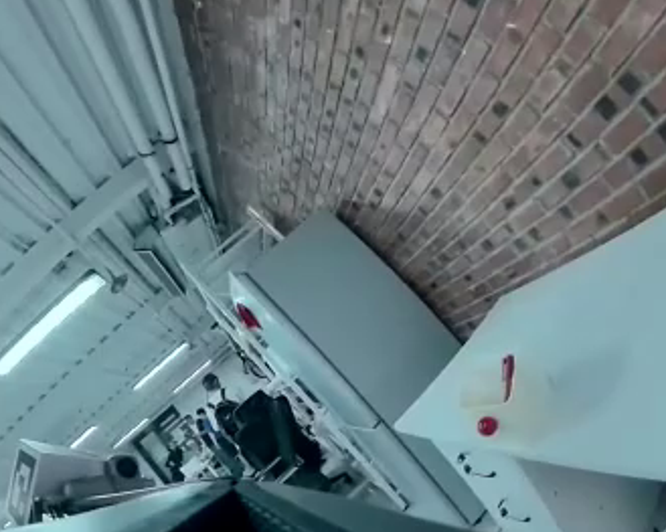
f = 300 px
Q1. Is the spot at <420, 219> farther from the camera than the spot at <136, 278>, or is it the other way around? Tell me briefly.
A1. Looks like the spot at <136, 278>.

Q2. Need depth of the spot at <19, 361> from the camera. I need it in m. Tell me briefly.
A2. Roughly 1.45 meters from the viewpoint.

Q3. From this vantage point, how far off is the spot at <183, 290> in m? Answer in a sentence.
A3. I'd say 3.37 meters.

Q4. Depth of the spot at <23, 272> from the viewer in m? Tell me briefly.
A4. Estimated at 1.44 meters.

Q5. Of the spot at <162, 55> and the spot at <211, 168>, which one is farther from the camera? Answer in a sentence.
A5. The spot at <211, 168> is more distant.

